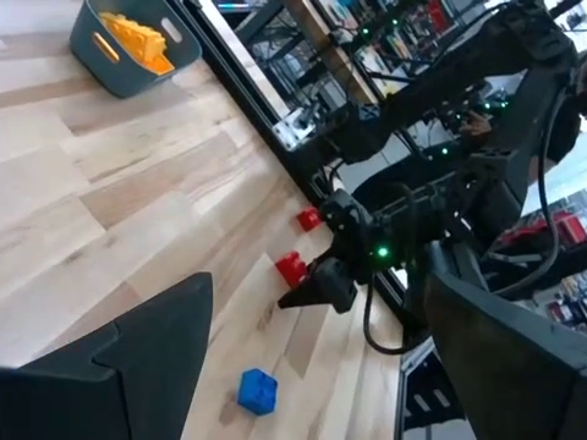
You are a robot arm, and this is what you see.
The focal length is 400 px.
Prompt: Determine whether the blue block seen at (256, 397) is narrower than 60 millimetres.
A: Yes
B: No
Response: A

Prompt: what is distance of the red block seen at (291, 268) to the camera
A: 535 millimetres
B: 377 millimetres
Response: A

